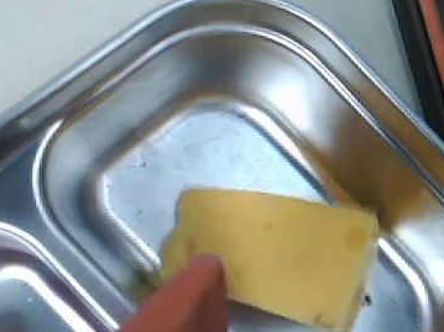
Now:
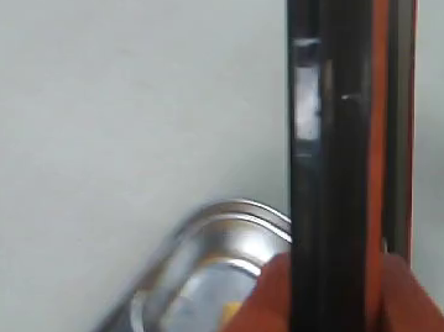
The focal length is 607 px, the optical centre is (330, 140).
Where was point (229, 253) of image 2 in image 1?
[241, 94]
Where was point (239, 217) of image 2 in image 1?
[267, 36]
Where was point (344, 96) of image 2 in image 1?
moved
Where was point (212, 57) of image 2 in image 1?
out of view
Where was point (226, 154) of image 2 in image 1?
out of view
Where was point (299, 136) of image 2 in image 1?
moved
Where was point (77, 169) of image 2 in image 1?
out of view
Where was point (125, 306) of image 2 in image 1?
[24, 140]
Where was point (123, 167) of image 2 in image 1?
out of view
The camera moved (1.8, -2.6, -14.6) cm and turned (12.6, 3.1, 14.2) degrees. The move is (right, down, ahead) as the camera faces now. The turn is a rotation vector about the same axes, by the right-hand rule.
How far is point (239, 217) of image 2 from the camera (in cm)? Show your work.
Same point in image 1: (267, 36)
Lens distortion: small
With the camera's turn undone = (267, 36) rotated by (-12.6, -3.1, -14.2) degrees = (227, 192)
Parallax in y = 192 - 217 = -25 px
Pixels from centre = 192 - 140 = 52 px
Depth = (focal length × move down - pixels from centre × move ahead) / parallax = (607 × (-2.6) - 52 × (-14.6)) / (-25) = (-1578.2 - (-759.2)) / (-25) = -819 / (-25) = 32.8 cm
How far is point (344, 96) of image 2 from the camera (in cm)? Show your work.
Same point in image 1: it moved, so can't triangulate
Estimated depth ≈ 8.1 cm
